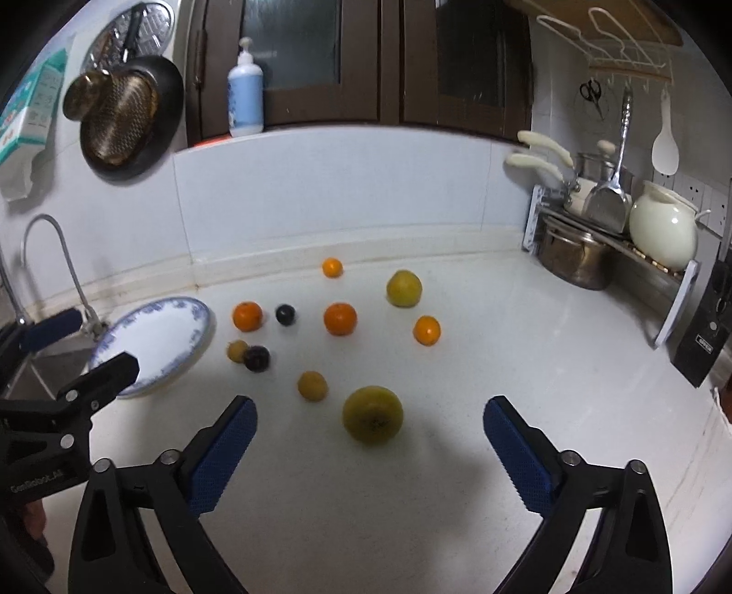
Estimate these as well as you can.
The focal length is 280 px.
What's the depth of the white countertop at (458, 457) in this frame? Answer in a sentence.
The camera is 20.4 cm from the white countertop at (458, 457).
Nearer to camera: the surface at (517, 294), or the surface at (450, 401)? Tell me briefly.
Should be the surface at (450, 401).
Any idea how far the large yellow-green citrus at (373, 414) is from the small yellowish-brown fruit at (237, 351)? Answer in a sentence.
I get 17.5 cm.
